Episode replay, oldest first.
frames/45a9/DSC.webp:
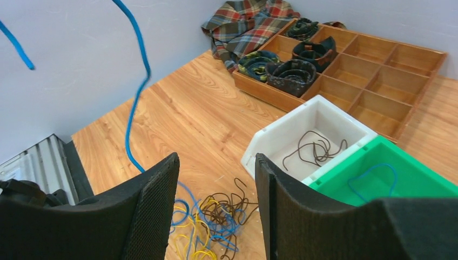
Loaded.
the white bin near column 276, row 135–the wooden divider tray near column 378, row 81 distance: 27.9 cm
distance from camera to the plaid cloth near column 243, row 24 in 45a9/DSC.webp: 66.5 cm
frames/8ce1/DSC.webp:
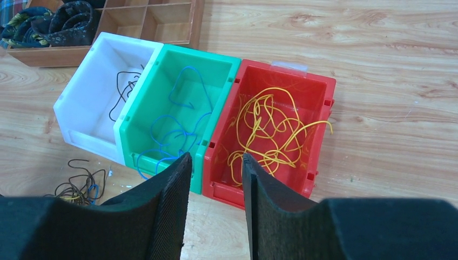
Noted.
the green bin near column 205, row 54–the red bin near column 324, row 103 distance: 16.8 cm
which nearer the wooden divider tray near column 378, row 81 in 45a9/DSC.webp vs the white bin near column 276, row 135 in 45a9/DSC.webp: the white bin
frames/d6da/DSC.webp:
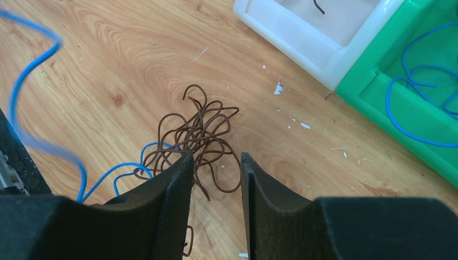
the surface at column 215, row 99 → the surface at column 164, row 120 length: 5.6 cm
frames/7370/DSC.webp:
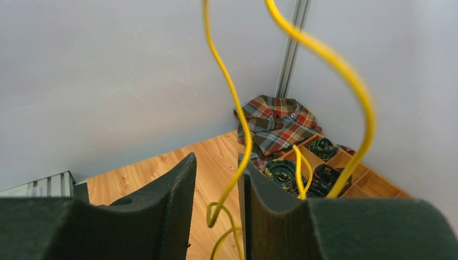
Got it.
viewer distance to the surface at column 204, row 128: 79.9 cm
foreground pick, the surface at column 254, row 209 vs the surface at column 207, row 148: the surface at column 254, row 209
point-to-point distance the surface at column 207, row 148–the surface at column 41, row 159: 43.5 cm
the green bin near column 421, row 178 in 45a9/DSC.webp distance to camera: 30.3 cm
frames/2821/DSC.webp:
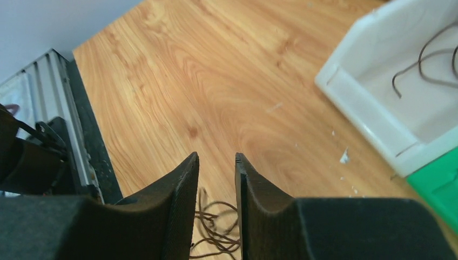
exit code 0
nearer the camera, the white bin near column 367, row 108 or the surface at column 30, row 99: the white bin near column 367, row 108
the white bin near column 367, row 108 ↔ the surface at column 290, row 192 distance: 10.4 cm
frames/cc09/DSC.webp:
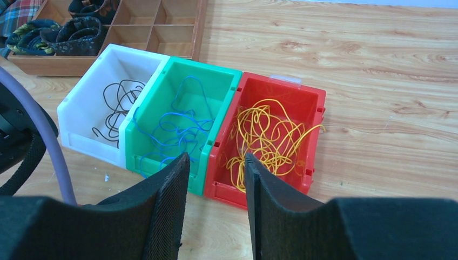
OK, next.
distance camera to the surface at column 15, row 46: 40.5 cm
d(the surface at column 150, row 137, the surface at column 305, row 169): 22.4 cm
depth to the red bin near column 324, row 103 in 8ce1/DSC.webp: 26.7 cm
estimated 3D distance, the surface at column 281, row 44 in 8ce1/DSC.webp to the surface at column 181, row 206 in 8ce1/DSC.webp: 35.9 cm
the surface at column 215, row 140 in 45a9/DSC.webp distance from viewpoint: 50.0 cm
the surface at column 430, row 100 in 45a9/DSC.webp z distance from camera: 45.3 cm
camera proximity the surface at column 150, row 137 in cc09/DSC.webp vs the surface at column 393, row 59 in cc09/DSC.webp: the surface at column 150, row 137 in cc09/DSC.webp
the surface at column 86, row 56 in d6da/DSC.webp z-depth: 29.3 cm
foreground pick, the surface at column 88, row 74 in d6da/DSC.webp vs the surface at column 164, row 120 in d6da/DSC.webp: the surface at column 164, row 120 in d6da/DSC.webp
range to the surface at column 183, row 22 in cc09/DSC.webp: 51.9 cm
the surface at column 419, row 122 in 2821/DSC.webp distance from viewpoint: 22.0 cm
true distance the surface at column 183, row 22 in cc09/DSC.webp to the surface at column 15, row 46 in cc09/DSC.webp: 31.1 cm
